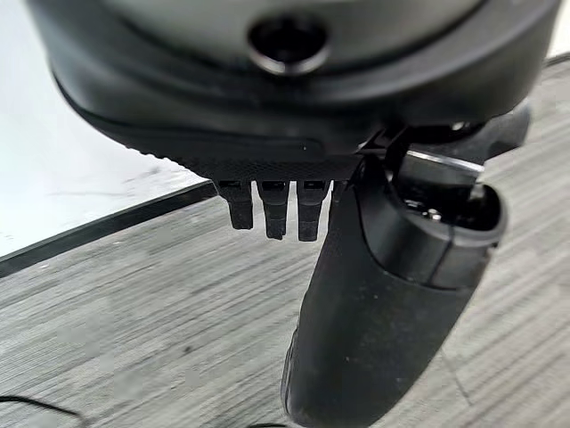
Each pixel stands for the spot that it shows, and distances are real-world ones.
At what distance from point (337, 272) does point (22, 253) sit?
28.69 inches

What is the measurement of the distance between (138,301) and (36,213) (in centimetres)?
23.8

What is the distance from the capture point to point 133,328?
52.8cm

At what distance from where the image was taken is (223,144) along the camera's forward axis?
0.197 ft

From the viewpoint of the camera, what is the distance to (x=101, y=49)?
0.157 ft

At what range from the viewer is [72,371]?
499 millimetres

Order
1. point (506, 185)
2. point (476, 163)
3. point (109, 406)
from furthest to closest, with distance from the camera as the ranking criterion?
point (506, 185), point (109, 406), point (476, 163)

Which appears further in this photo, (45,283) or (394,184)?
(45,283)

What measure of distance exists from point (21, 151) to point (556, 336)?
106.5cm

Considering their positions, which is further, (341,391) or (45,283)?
(45,283)

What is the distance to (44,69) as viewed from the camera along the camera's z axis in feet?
0.955

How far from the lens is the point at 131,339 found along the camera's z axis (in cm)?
52.3

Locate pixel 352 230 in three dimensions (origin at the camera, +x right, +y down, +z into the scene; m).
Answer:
(0.013, 0.002, 0.065)

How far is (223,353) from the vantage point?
1.752 ft

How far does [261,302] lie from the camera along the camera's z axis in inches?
22.31

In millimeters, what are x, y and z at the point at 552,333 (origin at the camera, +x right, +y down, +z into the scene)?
(586, 253, 615)

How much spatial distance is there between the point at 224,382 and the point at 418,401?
0.389m

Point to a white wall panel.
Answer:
(63, 169)
